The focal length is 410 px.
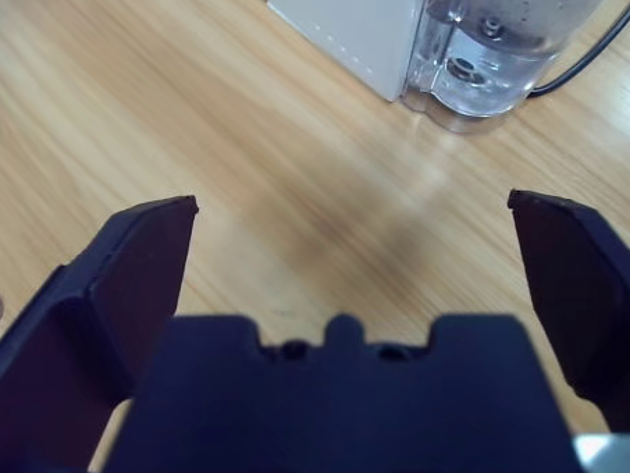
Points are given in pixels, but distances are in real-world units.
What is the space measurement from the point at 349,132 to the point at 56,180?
19.9 centimetres

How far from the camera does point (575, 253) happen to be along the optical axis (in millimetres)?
87

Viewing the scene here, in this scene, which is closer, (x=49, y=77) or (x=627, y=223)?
(x=627, y=223)

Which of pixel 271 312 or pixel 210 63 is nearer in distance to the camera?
pixel 271 312

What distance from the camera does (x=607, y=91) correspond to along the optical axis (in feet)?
0.90

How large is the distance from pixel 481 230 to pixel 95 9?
0.32 m

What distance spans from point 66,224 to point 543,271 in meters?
0.28

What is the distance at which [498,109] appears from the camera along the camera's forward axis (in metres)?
0.24

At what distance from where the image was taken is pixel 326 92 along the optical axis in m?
0.29

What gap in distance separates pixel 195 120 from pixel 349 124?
107 millimetres

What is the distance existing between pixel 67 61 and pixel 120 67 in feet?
0.13

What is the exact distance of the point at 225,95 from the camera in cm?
29.1

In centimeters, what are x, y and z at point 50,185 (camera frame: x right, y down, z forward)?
(-17.5, -3.4, 28.5)

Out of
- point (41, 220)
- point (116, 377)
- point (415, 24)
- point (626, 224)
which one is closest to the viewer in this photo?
point (116, 377)

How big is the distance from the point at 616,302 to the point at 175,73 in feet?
0.99

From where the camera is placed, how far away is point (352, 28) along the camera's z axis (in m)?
0.24

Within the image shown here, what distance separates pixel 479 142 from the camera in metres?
0.27

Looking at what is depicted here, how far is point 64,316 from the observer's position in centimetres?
7.4

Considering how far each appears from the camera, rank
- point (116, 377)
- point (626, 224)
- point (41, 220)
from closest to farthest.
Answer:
point (116, 377), point (626, 224), point (41, 220)

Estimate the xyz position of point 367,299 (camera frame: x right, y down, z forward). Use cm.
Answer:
(3.3, 3.9, 25.6)

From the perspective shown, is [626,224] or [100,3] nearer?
[626,224]

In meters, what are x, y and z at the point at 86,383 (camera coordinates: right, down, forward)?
(-0.042, 0.027, 0.080)

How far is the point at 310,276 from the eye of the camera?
10.28 inches
